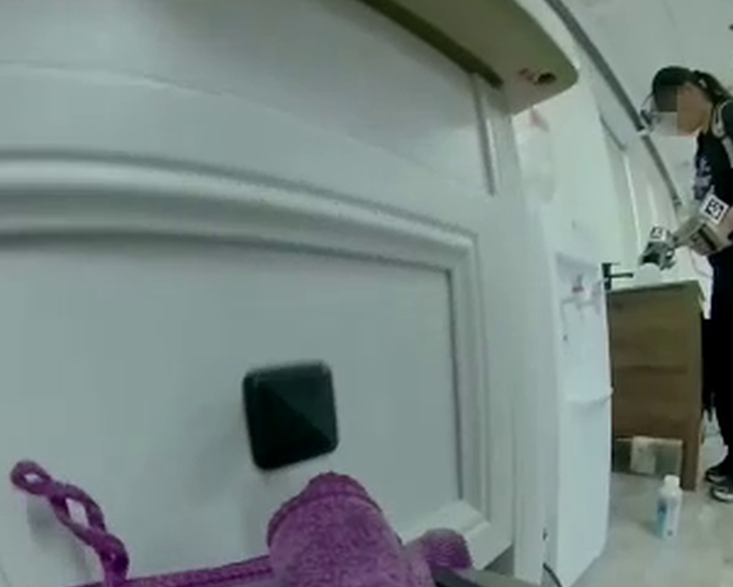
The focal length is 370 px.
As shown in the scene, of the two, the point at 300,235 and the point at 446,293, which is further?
the point at 446,293

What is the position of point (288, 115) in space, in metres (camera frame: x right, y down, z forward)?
(-0.028, -0.066, 0.135)

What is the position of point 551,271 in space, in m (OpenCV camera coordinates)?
(0.348, -0.053, 0.666)

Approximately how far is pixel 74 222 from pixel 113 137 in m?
0.027

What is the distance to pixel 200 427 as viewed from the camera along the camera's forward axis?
95mm

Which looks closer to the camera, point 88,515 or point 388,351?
point 88,515

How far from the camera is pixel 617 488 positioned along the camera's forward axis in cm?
110.0

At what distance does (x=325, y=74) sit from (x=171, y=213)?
94 mm

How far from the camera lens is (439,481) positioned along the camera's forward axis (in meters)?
0.154

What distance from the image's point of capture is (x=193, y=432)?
9.3 cm

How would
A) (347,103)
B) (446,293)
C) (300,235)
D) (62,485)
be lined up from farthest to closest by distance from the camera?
1. (446,293)
2. (347,103)
3. (300,235)
4. (62,485)

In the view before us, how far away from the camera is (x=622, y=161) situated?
327.7 centimetres

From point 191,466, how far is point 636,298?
4.861ft

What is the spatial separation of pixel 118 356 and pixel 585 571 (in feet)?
3.348

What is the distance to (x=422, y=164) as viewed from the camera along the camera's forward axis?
185mm

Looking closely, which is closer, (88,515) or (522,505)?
(88,515)

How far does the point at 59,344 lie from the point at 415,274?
13.5 centimetres

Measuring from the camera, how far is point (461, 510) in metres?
0.160

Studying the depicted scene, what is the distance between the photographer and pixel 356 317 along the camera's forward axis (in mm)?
141

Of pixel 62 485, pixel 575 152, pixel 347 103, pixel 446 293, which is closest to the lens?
pixel 62 485

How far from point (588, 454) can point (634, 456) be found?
4.221 ft

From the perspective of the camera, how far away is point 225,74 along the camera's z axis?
12.4 cm

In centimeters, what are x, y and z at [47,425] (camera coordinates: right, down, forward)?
(-7.9, 2.7, 7.0)
